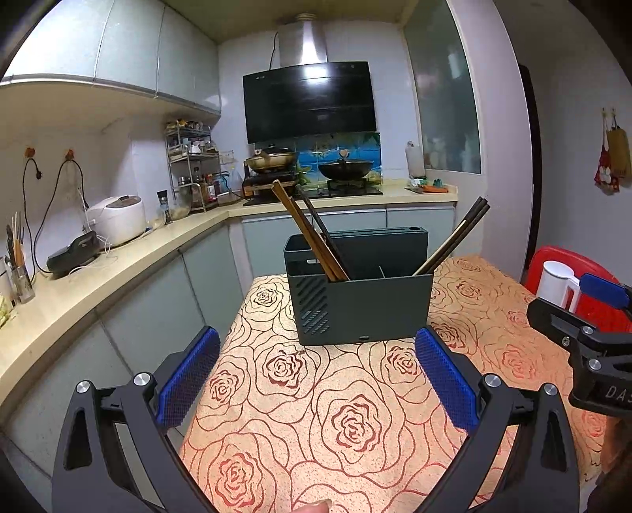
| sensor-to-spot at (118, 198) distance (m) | 0.781 |
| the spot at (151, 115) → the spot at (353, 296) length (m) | 1.450 |
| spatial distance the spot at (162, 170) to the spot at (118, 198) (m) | 0.448 |
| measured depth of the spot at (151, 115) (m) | 0.953 |
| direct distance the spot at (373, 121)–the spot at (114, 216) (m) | 1.538 |
